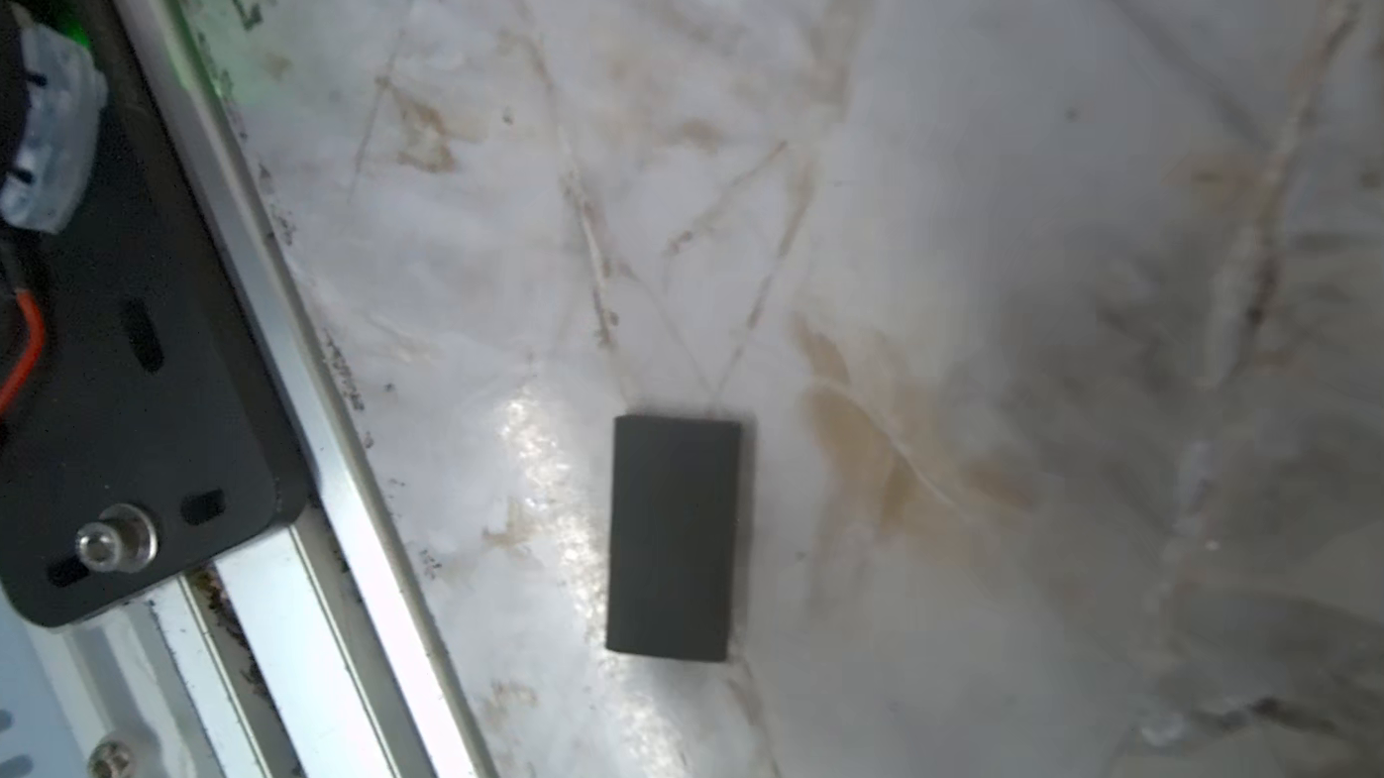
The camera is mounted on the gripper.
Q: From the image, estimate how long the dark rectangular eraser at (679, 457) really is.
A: 4.4 cm
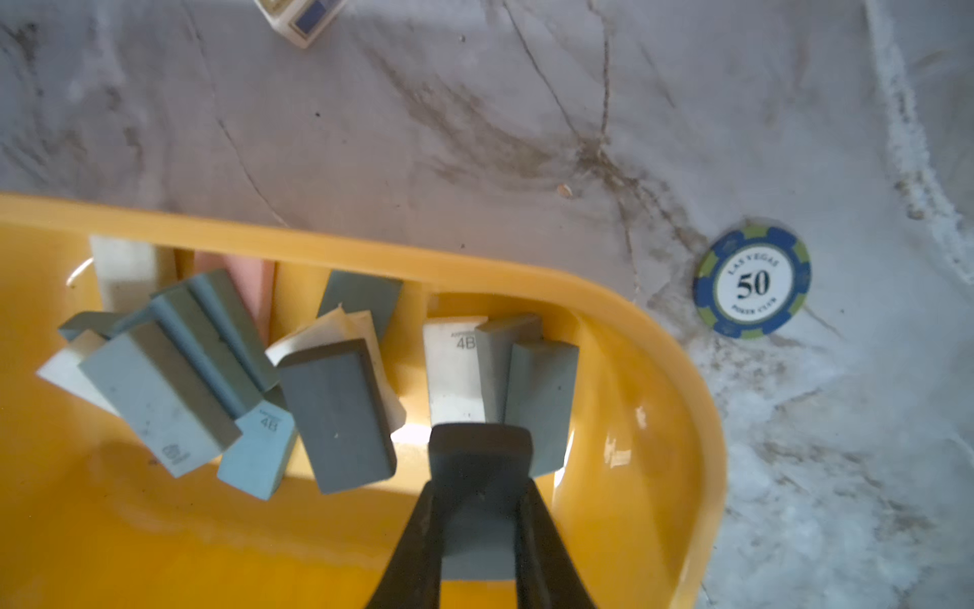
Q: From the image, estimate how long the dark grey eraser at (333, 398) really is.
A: 4.5 cm
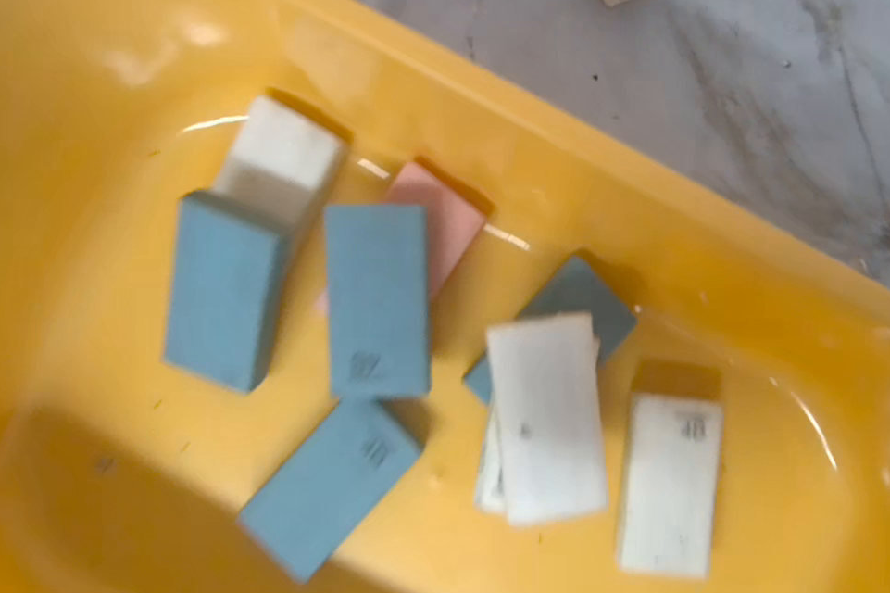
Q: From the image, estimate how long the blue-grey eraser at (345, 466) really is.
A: 4.5 cm
